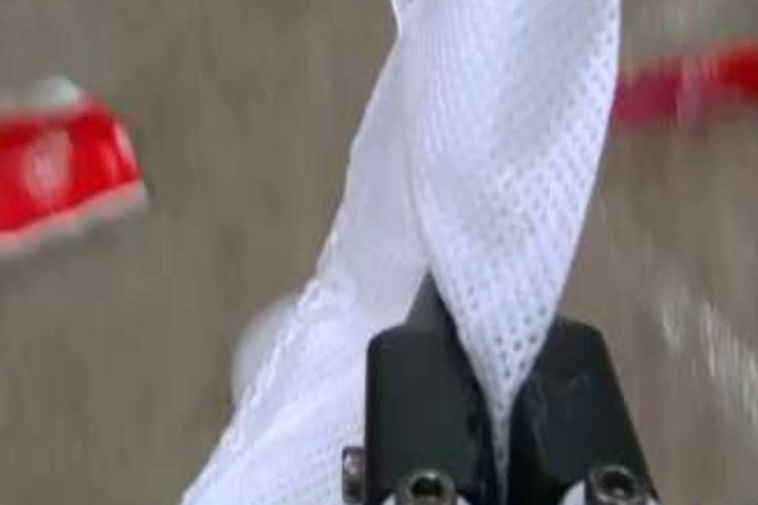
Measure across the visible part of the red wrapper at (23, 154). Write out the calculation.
Real size: about 13.2 cm
Endpoints: (7, 108), (54, 237)
Size in pixels = sqrt((54 - 7)^2 + (237 - 108)^2) = 137 px
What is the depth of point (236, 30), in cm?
74.3
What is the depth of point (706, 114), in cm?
66.1
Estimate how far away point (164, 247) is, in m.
0.65
